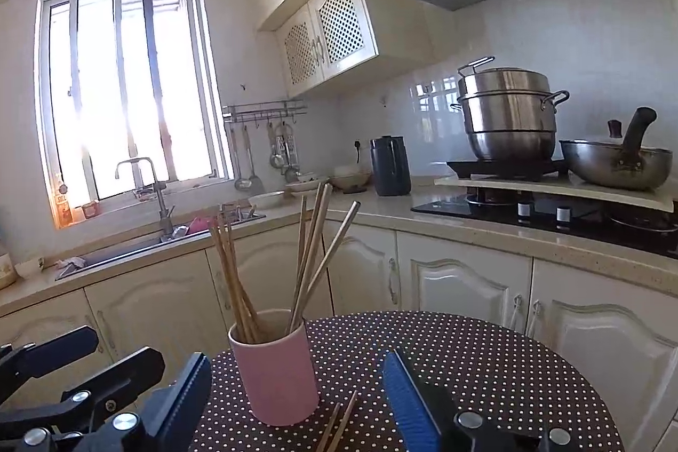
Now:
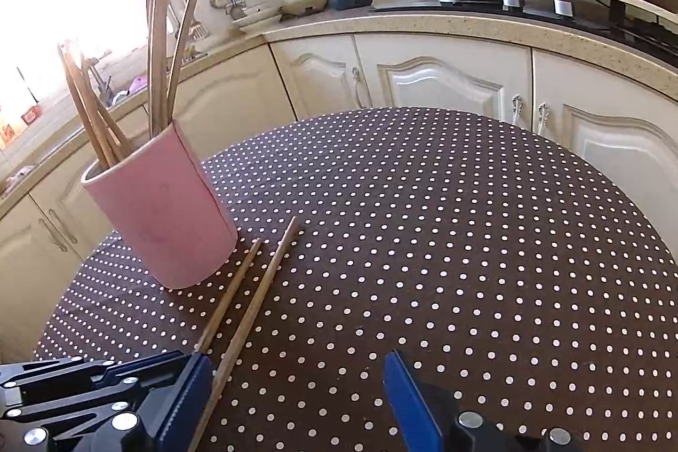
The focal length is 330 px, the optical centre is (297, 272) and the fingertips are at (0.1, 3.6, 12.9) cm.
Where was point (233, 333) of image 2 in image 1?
out of view
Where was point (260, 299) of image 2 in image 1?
[333, 447]
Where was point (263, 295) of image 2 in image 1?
[336, 445]
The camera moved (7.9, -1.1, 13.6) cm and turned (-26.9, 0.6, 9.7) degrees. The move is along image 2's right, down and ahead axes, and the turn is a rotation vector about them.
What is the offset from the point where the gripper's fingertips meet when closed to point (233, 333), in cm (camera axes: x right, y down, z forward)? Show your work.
Match in image 1: out of view, so can't triangulate
Depth ≈ 20.1 cm
Right of the camera = (x - centre x) * depth / focal length = (233 - 297) * 20.1 / 330 = -3.9 cm
Down from the camera = (y - centre y) * depth / focal length = (333 - 272) * 20.1 / 330 = 3.7 cm
From the fingertips = (right, down, depth) - fingertips = (-3.9, 3.7, 20.1) - (0.1, 3.6, 12.9) = (-4.0, 0.1, 7.2) cm
Would closing now pinch that exact spot? no
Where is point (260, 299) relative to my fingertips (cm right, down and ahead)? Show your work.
Match in image 1: (333, 447)
Lens distortion: too large to triangulate
Depth ≈ 21.1 cm
Right of the camera = (x - centre x) * depth / focal length = (260 - 297) * 21.1 / 330 = -2.4 cm
Down from the camera = (y - centre y) * depth / focal length = (299 - 272) * 21.1 / 330 = 1.7 cm
From the fingertips = (right, down, depth) - fingertips = (-2.4, 1.7, 21.1) - (0.1, 3.6, 12.9) = (-2.5, -1.9, 8.2) cm
Would closing now pinch that exact spot? no
